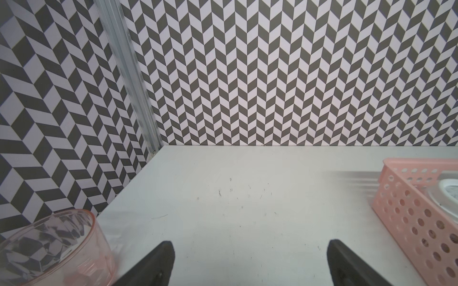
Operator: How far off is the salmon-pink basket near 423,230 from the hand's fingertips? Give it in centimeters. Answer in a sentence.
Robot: Measured at the fingertips, my distance to the salmon-pink basket near 423,230 is 22.7 centimeters.
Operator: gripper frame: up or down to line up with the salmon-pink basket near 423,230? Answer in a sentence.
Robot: In the tool frame, pointing straight at the salmon-pink basket near 423,230 requires the gripper to move down.
